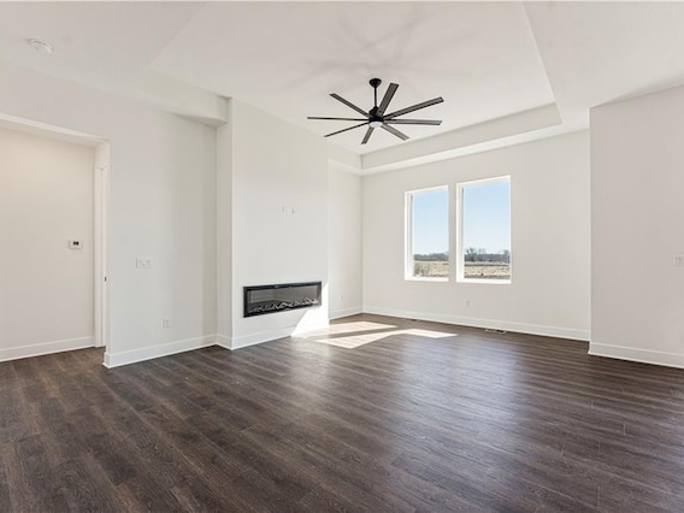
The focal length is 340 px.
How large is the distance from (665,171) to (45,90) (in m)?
6.65

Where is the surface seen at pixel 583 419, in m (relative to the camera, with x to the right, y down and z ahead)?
(1.80, 1.22, 2.54)

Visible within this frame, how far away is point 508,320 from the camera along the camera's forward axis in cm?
564

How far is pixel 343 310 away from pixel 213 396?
4194mm

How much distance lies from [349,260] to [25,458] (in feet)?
18.7

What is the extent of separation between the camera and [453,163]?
20.5ft

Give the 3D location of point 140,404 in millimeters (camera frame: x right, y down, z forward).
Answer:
(-1711, 1253, 2919)

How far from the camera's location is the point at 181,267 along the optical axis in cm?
457

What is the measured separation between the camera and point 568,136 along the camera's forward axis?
5065 millimetres

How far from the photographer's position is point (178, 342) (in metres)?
4.50

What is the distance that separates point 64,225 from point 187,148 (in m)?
1.89

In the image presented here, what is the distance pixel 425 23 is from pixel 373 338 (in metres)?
3.89

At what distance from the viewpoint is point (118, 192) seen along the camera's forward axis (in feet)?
13.1

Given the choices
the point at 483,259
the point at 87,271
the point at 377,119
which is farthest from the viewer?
the point at 483,259

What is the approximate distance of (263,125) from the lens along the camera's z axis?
16.4 ft

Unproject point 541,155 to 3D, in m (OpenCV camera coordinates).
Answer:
(3.12, -1.57, 5.32)

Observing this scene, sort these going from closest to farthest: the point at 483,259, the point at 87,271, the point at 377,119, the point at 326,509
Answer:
the point at 326,509, the point at 377,119, the point at 87,271, the point at 483,259

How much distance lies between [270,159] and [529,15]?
140 inches

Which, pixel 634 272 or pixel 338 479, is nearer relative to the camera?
pixel 338 479

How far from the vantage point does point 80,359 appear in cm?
417

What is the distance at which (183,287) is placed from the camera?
4.59m

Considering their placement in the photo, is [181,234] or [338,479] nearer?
[338,479]

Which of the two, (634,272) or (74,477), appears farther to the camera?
(634,272)
